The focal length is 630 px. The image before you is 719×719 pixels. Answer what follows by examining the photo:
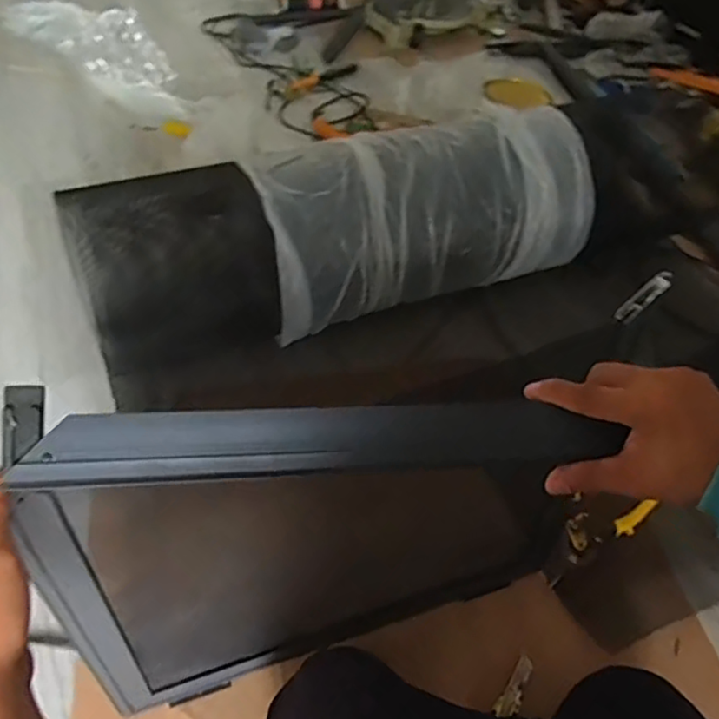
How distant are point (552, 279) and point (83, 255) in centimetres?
88.8

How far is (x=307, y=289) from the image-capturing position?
1040 mm

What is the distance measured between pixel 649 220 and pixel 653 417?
1328 millimetres

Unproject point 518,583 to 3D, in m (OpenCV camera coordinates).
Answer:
(0.225, 0.315, 0.888)

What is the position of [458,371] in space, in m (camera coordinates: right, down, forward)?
(0.186, 0.022, 1.190)

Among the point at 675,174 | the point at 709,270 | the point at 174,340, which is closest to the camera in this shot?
the point at 174,340

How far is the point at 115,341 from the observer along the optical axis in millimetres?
1080

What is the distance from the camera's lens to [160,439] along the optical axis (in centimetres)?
38.6

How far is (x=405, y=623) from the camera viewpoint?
0.844 m

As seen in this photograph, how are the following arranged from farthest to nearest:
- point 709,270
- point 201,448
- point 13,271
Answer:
point 709,270 → point 13,271 → point 201,448

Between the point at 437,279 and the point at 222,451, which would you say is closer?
the point at 222,451

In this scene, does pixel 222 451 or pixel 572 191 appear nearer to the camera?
pixel 222 451

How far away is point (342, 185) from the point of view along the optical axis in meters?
1.048

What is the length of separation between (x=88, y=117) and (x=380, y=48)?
3.317ft

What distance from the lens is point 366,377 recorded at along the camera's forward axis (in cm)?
117.8

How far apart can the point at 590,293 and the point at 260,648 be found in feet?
2.928

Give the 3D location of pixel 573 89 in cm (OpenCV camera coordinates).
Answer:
(70.9, -89.3, 208.8)

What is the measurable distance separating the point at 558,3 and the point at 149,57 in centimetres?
160.7

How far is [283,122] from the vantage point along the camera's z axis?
175.1 cm

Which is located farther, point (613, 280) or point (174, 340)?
point (613, 280)

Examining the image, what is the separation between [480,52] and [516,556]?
182.4 centimetres

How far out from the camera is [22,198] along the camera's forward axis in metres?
1.389

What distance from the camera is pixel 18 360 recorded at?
111.8 cm
